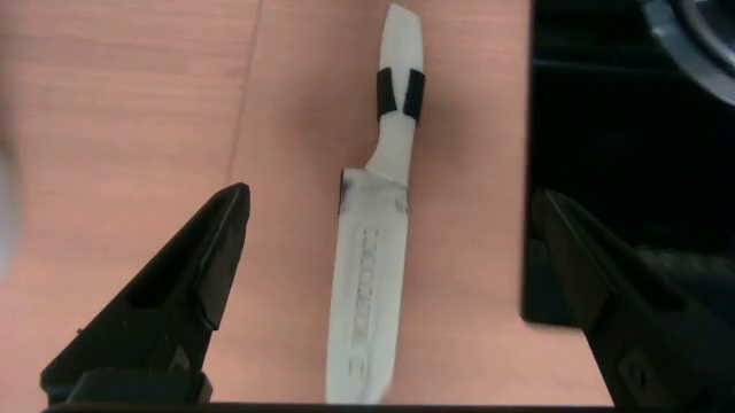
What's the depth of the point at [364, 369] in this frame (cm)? About 20 centimetres.
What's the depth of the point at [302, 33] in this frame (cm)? About 26 centimetres.
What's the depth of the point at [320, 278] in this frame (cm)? About 22 centimetres.
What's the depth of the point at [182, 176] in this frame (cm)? About 24 centimetres.
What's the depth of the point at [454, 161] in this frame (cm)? About 23 centimetres.
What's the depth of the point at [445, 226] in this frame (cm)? About 23 centimetres.
